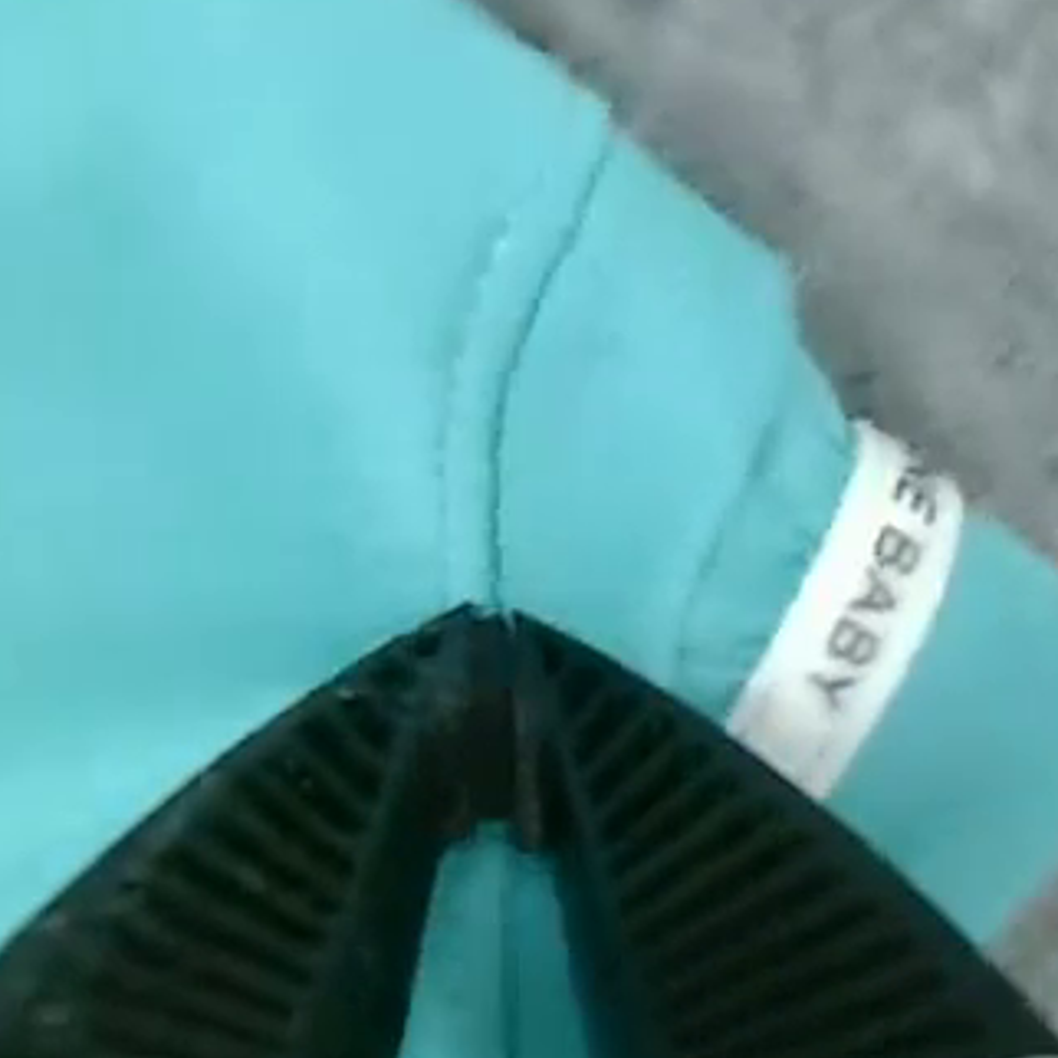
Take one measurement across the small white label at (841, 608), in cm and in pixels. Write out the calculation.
Actual span: about 1.2 cm
Edges: (799, 591), (920, 642)
Apparent span = sqrt((920 - 799)^2 + (642 - 591)^2) = 131 px
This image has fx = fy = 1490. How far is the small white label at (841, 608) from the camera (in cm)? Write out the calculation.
Depth = focal length * actual span / apparent span = 1490 * 1.2 / 131 = 13.6 cm
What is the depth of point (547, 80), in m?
0.12
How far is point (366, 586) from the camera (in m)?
0.12
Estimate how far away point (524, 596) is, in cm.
12.3
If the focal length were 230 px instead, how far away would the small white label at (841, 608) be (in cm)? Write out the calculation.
Depth = focal length * actual span / apparent span = 230 * 1.2 / 131 = 2.1 cm
